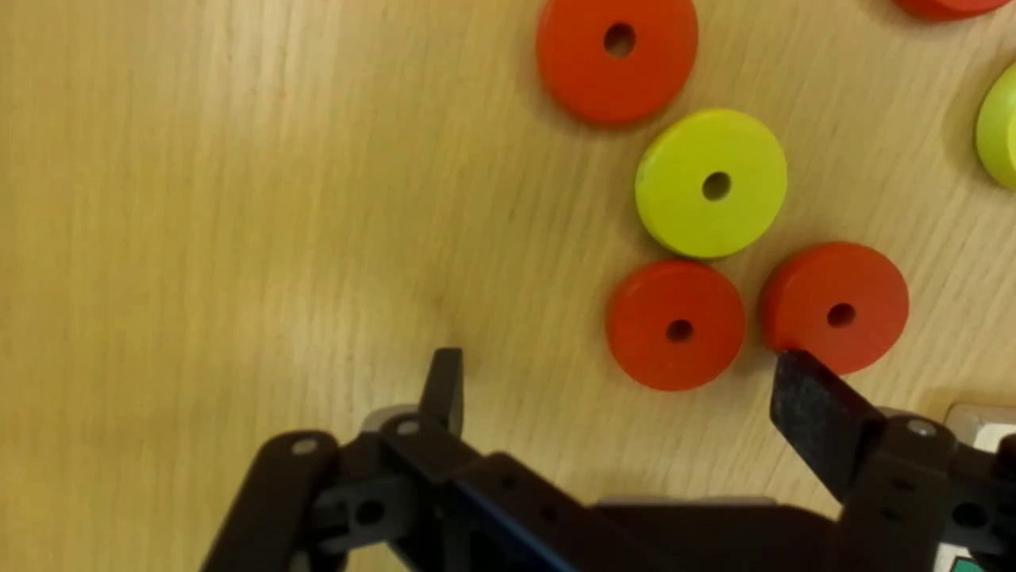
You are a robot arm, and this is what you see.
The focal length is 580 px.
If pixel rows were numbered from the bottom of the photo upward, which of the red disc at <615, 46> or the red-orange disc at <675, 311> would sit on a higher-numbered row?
The red disc.
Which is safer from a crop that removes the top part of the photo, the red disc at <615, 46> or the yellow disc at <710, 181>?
The yellow disc.
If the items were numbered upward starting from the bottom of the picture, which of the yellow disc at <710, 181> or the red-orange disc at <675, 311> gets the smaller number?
The red-orange disc.
